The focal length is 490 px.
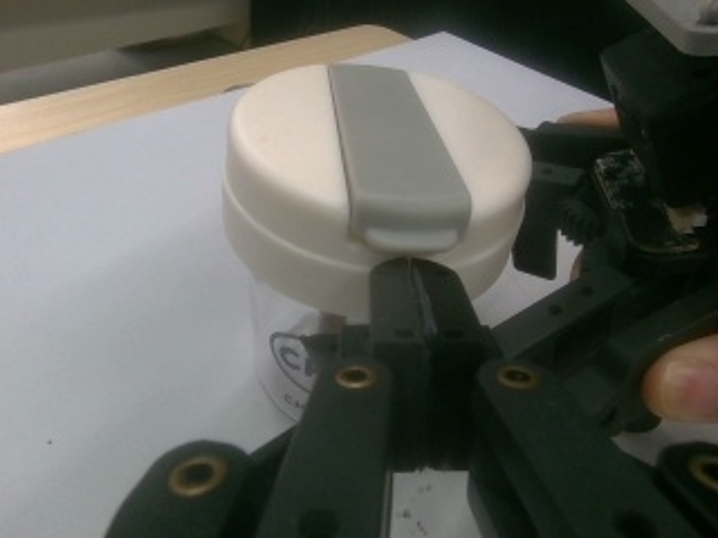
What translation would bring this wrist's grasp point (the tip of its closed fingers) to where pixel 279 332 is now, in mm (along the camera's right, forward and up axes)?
(-33, 27, -11)

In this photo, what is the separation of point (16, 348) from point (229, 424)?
3.73 inches

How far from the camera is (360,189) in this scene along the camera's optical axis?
8.8 centimetres

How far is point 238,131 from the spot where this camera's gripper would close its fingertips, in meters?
0.06

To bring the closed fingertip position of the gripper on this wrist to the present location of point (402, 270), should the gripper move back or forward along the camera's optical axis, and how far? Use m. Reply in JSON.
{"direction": "back", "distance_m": 0.024}

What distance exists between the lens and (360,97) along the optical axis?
120 mm

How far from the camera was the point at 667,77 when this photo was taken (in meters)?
0.10

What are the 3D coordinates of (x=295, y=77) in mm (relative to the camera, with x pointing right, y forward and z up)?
(-18, 134, 53)

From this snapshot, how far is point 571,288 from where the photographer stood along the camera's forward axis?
12.2 cm

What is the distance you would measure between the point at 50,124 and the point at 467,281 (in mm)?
368

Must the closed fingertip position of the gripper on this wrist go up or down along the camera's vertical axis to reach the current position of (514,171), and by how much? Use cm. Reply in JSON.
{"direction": "up", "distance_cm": 2.7}

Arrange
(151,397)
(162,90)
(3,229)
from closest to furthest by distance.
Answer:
(151,397), (3,229), (162,90)

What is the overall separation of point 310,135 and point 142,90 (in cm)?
36.2

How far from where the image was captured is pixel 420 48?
495mm

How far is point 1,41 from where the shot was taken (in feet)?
3.85

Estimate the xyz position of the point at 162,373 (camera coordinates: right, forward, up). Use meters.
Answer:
(-0.079, 0.197, -0.042)

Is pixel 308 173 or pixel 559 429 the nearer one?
pixel 559 429

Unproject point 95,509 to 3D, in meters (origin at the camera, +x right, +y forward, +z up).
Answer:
(-0.086, 0.158, -0.079)

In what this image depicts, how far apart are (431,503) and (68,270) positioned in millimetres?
192

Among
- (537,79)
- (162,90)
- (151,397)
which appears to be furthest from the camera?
(537,79)

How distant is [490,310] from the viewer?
243mm

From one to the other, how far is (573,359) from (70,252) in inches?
9.03

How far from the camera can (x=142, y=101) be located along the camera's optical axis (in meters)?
0.39

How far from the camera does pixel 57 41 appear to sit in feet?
4.15

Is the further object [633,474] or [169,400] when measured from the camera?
[169,400]

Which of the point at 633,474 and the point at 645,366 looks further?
the point at 645,366

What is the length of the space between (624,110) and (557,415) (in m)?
0.09
